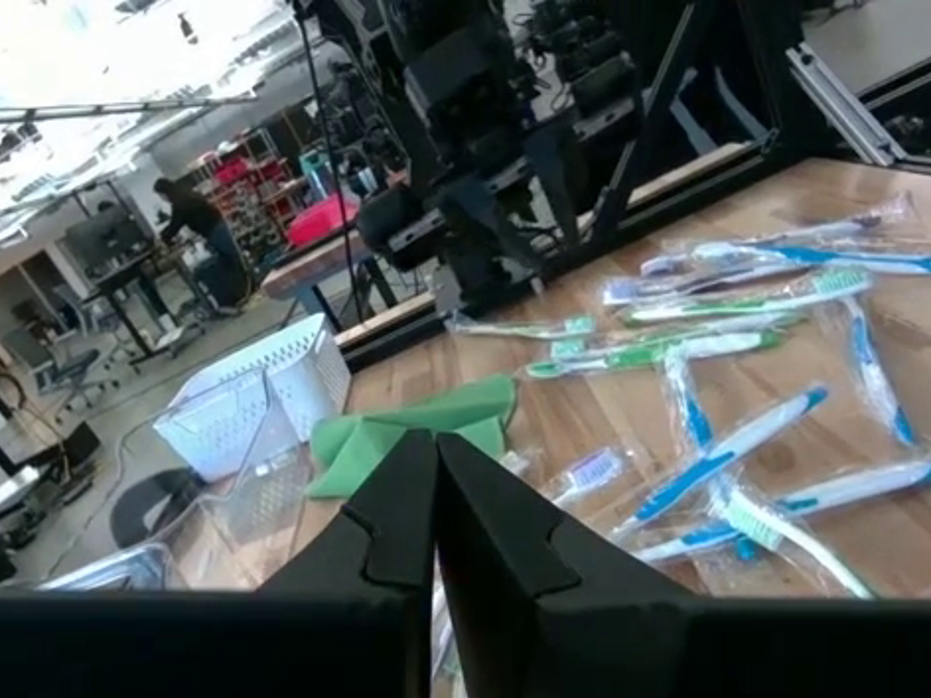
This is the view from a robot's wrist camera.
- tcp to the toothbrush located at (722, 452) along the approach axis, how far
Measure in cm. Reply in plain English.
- Ignoring sideways offset, the toothbrush located at (722, 452) is ahead of the fingertips along the gripper's axis by 21.9 centimetres.
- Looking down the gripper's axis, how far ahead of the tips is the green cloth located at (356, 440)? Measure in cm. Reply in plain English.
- In the gripper's forward direction, the gap from the tips to the green cloth located at (356, 440) measures 38.9 centimetres.
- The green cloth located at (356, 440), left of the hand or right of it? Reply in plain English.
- The lateral correction needed for the green cloth located at (356, 440) is to the left.
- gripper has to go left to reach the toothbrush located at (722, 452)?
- No.
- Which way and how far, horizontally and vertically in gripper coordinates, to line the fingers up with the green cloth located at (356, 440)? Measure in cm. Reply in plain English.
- The sideways and vertical offset from the gripper's axis to the green cloth located at (356, 440) is 3.1 centimetres left and 19.3 centimetres down.
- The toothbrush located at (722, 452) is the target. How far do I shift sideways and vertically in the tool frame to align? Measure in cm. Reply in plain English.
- The sideways and vertical offset from the gripper's axis to the toothbrush located at (722, 452) is 18.0 centimetres right and 11.3 centimetres down.
